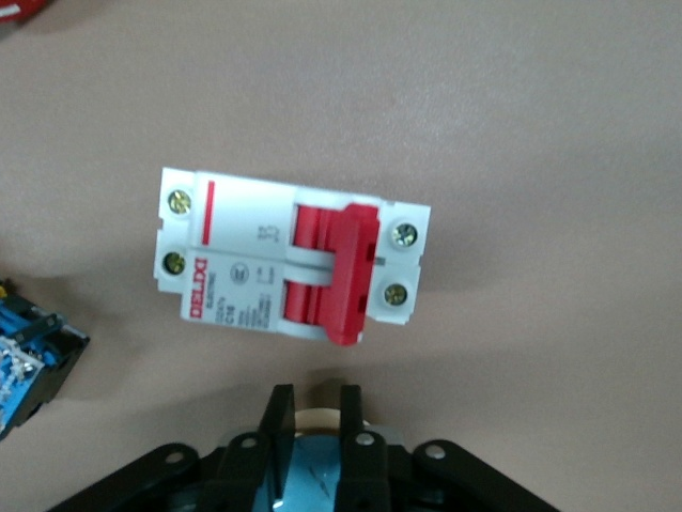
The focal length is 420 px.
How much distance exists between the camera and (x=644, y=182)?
159 millimetres

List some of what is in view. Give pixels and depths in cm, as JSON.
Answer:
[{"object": "bell", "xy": [314, 475], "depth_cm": 13.8}]

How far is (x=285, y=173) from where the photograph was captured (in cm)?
15.7

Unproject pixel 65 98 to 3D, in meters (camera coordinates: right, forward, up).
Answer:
(-0.102, 0.153, 0.058)

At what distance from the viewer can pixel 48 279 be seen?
0.531 ft

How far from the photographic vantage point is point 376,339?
167 mm

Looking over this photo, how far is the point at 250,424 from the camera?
0.561 ft

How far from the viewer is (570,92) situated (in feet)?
0.505

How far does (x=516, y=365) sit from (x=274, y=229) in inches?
4.93

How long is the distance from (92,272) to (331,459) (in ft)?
0.379

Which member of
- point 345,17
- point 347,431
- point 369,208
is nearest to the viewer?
point 369,208

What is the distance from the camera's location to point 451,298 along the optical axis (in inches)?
6.47

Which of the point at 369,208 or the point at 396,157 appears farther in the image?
the point at 396,157

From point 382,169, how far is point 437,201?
2.5cm

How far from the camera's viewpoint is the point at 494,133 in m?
0.156

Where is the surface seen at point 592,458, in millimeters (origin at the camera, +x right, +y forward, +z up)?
(108, 175, -87)

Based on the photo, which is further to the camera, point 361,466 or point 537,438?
point 537,438

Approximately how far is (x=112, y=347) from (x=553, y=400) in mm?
182
